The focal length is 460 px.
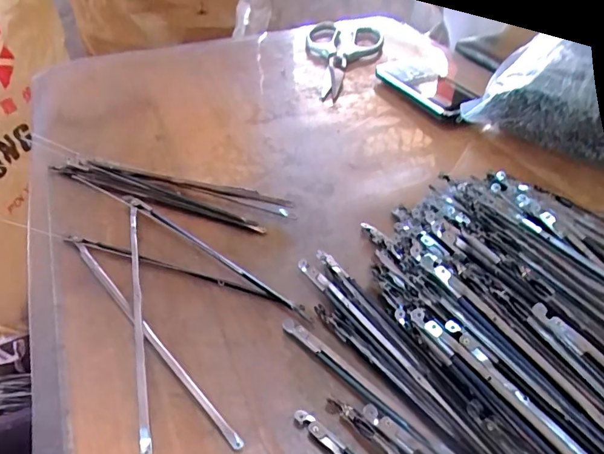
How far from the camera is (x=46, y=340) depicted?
249 millimetres

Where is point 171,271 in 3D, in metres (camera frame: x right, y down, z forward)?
(-0.083, 0.028, 0.292)

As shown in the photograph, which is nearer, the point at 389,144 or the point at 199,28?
the point at 389,144

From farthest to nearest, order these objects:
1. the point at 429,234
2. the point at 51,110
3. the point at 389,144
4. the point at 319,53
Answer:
the point at 319,53
the point at 51,110
the point at 389,144
the point at 429,234

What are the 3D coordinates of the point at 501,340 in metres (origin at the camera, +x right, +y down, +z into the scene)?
(0.094, 0.053, 0.216)

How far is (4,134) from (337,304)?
2.374 ft

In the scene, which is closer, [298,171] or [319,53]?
[298,171]

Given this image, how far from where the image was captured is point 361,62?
556 millimetres

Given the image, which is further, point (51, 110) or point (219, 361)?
point (51, 110)

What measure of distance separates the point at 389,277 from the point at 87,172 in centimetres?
24.9

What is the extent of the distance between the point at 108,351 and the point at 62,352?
2.4 cm

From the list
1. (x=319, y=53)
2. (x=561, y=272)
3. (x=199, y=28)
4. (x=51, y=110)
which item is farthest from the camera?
(x=199, y=28)

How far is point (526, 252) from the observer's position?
0.248m

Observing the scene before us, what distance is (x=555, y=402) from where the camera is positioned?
19.6 centimetres

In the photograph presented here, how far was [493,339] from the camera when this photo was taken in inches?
8.53

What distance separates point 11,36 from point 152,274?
2.313 ft

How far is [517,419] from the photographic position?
0.651 ft

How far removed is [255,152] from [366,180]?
10.1cm

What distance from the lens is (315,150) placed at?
40.1cm

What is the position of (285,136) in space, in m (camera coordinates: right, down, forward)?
(-0.015, -0.083, 0.421)

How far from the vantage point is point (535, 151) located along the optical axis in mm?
417

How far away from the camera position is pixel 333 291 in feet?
0.885

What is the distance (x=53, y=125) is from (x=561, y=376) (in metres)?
0.474
